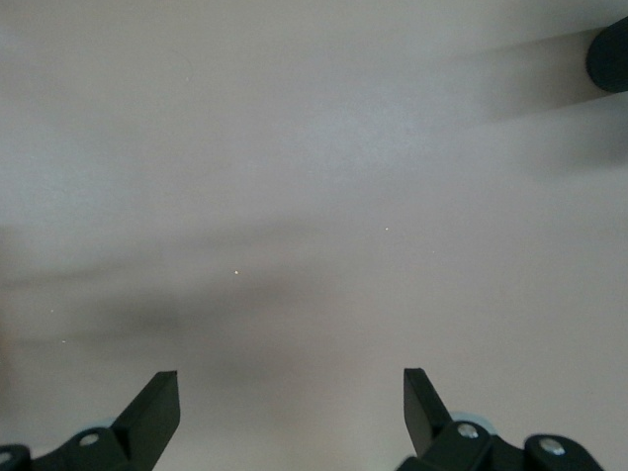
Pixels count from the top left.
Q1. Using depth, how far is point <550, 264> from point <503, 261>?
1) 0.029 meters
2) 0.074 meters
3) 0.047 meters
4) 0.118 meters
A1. 2)

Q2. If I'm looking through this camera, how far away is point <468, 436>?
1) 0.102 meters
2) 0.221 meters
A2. 1)

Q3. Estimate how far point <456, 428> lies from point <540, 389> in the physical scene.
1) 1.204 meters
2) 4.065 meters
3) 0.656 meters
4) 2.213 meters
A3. 3)

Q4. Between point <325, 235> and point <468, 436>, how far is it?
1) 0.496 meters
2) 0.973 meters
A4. 1)

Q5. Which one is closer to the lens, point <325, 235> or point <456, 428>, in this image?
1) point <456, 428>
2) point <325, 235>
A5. 1)

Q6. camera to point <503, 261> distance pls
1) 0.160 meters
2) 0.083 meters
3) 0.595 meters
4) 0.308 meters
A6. 3)

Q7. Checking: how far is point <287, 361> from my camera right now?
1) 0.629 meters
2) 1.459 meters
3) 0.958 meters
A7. 1)

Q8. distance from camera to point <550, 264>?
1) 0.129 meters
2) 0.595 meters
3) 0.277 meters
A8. 2)

